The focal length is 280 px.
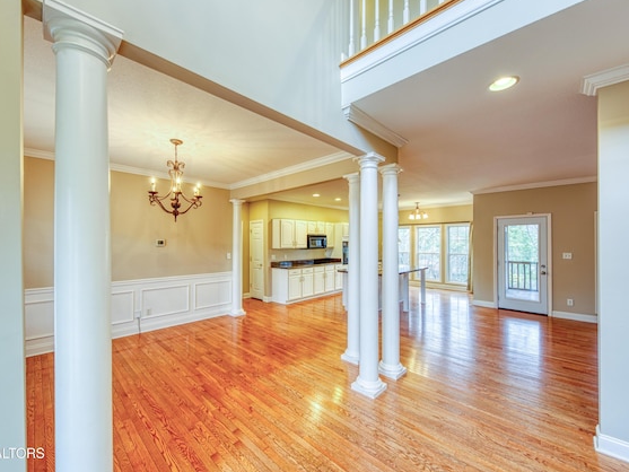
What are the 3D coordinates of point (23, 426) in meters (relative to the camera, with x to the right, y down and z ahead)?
(-0.94, 0.62, 0.89)

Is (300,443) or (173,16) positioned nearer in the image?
(173,16)

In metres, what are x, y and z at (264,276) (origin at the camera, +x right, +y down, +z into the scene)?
(-1.21, 0.96, 6.74)

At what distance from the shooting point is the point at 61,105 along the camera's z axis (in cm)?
98

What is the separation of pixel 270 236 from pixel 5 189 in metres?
5.83

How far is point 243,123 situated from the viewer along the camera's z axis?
8.79ft

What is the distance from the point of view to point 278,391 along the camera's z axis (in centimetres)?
278

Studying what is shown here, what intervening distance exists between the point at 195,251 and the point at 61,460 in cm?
438

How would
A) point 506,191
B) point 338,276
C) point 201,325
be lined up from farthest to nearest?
point 338,276
point 506,191
point 201,325

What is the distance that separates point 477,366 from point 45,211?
573 centimetres

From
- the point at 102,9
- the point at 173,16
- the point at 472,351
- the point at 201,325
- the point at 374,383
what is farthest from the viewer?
the point at 201,325

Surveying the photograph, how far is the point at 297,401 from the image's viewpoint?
8.55 ft

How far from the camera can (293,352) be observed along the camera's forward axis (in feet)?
12.2

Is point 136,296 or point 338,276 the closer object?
point 136,296

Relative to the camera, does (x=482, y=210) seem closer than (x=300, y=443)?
No

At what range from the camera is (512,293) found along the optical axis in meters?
6.10

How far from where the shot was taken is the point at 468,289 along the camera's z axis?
807cm

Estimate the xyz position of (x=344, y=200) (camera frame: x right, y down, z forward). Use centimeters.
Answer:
(76, -91, 732)

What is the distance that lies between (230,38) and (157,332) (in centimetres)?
444

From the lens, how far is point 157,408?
247 cm

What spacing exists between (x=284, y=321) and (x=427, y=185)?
3907 mm

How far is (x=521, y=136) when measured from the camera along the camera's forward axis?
3097 millimetres

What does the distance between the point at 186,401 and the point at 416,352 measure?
2780mm
